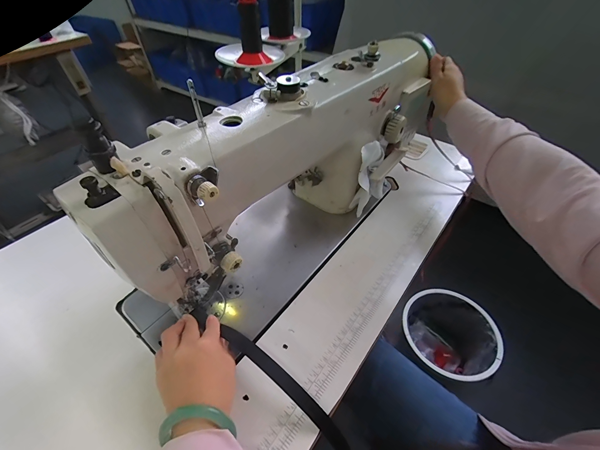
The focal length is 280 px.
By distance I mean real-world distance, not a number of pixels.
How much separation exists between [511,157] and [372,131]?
184 millimetres

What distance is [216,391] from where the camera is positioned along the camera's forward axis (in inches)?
10.41

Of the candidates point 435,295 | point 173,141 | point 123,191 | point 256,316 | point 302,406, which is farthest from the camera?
point 435,295

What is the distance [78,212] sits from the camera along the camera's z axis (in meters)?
0.19

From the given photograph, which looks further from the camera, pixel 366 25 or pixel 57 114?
pixel 57 114

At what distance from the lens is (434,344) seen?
0.95 m

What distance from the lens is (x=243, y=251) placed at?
0.44 metres

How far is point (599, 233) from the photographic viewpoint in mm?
254

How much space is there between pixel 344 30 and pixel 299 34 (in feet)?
3.05

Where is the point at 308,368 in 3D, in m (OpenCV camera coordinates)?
(0.010, 0.166, 0.322)

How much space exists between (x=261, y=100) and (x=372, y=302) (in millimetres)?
287

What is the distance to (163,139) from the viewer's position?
0.790ft

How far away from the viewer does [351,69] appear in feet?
1.21

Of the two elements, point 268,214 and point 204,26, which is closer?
point 268,214

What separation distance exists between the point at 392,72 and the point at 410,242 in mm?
256

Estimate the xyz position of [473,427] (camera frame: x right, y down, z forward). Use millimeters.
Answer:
(259, 301, 415)

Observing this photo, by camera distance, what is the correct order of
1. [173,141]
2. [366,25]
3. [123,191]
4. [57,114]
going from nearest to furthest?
[123,191] → [173,141] → [366,25] → [57,114]

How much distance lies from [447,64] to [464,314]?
746 millimetres

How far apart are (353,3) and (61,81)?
1.61 m

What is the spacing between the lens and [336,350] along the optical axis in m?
0.34

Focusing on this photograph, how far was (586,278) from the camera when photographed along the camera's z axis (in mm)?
268

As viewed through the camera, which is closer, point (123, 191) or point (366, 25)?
point (123, 191)

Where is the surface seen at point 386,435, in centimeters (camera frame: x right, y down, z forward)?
(13.2, 32.4, 42.8)
